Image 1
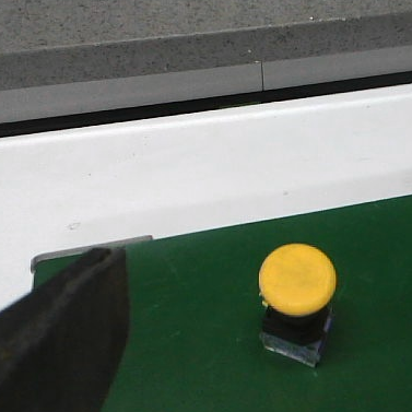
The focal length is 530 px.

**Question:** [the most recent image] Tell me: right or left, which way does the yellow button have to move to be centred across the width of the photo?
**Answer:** left

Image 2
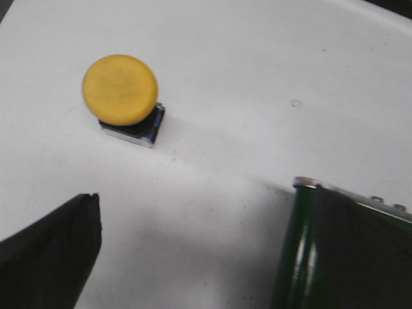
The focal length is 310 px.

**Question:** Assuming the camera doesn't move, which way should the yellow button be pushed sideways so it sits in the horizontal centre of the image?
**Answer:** right

